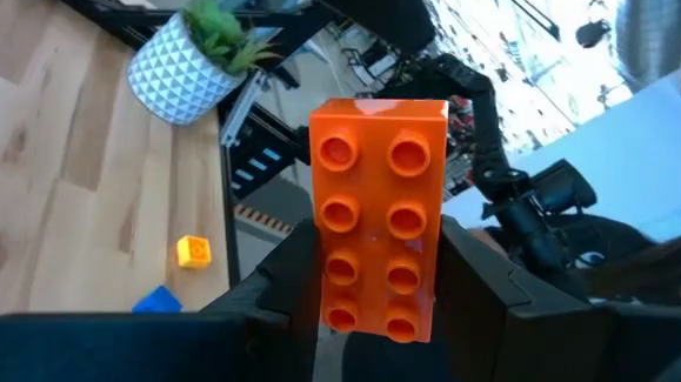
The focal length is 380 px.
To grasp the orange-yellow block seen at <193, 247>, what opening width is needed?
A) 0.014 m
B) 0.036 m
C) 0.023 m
B
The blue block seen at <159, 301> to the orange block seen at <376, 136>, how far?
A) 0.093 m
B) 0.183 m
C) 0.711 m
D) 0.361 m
D
